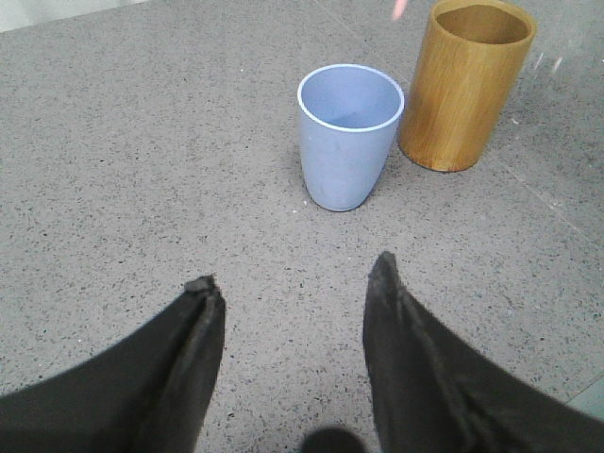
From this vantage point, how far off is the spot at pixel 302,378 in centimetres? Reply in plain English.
It's 31.1 cm away.

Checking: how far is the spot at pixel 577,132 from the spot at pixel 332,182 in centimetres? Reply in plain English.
roughly 28.7 cm

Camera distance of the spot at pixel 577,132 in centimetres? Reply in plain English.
About 47.8 cm from the camera.

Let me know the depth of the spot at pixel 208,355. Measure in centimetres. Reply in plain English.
Close to 9.7 cm.

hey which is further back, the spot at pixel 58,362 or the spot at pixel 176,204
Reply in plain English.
I think the spot at pixel 176,204.

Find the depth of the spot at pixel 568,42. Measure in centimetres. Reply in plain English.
Around 58.9 cm.

